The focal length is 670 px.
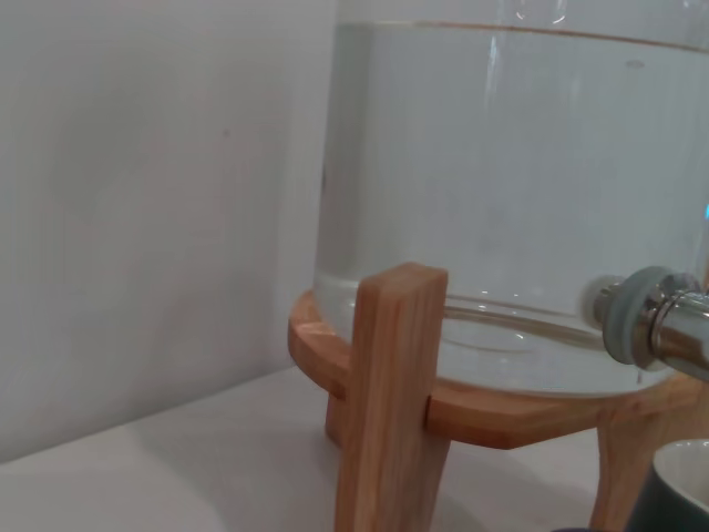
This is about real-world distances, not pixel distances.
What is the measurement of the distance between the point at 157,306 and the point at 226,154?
9.9cm

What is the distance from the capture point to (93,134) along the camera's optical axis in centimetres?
34.0

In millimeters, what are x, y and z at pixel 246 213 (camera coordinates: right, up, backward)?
(-64, 36, -431)

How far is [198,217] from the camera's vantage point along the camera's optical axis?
0.404 meters

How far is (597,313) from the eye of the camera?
0.224 meters

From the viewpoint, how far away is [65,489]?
322 mm

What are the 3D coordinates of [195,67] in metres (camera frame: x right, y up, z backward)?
(-0.083, 0.111, -0.373)

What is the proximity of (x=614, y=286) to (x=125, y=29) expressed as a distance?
0.849ft

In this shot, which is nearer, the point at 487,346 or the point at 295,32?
the point at 487,346

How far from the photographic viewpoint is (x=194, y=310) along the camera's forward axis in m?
0.421

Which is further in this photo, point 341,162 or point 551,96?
point 341,162

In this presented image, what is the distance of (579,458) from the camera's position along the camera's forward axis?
15.75 inches

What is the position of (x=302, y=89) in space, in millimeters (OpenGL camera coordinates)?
(-28, 116, -437)

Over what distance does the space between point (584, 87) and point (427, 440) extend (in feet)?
0.401

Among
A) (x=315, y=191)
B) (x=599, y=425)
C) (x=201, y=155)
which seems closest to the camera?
(x=599, y=425)

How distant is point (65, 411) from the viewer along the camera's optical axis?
37.3cm

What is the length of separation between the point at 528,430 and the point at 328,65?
1.013ft

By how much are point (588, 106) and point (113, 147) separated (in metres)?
0.240

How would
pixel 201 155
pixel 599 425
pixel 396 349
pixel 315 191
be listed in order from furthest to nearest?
pixel 315 191 → pixel 201 155 → pixel 599 425 → pixel 396 349

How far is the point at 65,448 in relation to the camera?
0.355 m

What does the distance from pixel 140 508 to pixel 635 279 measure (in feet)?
0.778

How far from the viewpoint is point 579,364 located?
0.768ft

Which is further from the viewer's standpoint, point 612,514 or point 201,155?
point 201,155
